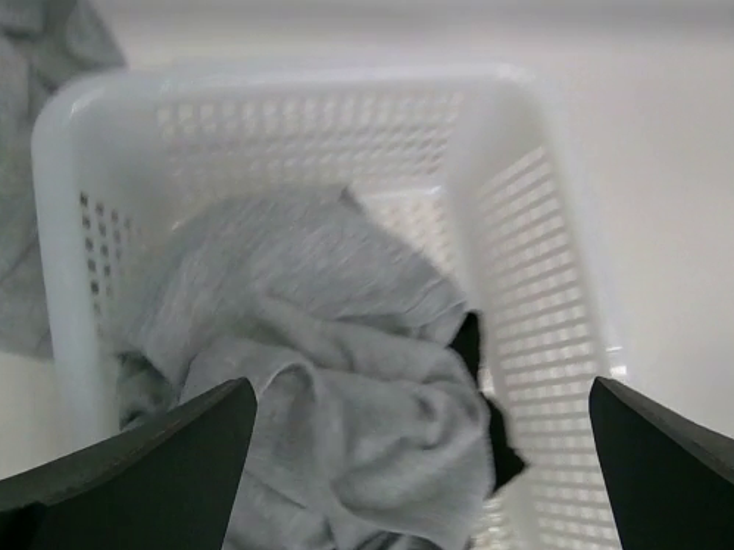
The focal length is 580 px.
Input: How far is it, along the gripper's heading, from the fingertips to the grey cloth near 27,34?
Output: Looks like 25.6 centimeters.
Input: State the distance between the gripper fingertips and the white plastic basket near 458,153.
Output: That's about 25.4 centimeters.
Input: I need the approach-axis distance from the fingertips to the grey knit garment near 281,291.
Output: 9.8 centimeters along the approach axis.
